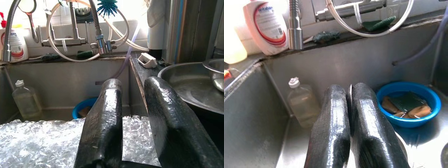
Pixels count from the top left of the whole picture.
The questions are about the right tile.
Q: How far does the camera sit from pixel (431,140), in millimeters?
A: approx. 323 millimeters
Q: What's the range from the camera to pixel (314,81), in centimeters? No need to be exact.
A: approx. 43 centimeters
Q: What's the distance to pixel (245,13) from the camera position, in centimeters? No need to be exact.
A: approx. 32 centimeters
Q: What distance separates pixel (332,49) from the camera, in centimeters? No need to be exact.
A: approx. 38 centimeters
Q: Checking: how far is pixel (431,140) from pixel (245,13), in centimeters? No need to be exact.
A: approx. 53 centimeters
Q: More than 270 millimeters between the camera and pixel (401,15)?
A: yes
